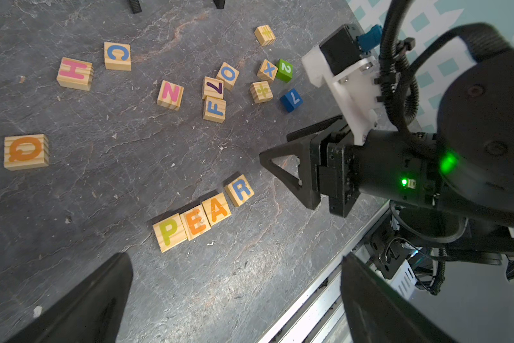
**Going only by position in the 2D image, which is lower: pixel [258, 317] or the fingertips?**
pixel [258, 317]

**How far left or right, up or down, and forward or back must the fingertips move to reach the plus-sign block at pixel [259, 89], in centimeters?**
4.4 cm right, 0.3 cm up and 29.5 cm forward

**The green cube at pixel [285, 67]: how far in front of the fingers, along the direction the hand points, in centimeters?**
35.1 cm

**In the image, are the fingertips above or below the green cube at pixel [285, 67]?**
below

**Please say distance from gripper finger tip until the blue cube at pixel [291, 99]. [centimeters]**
32.5 cm

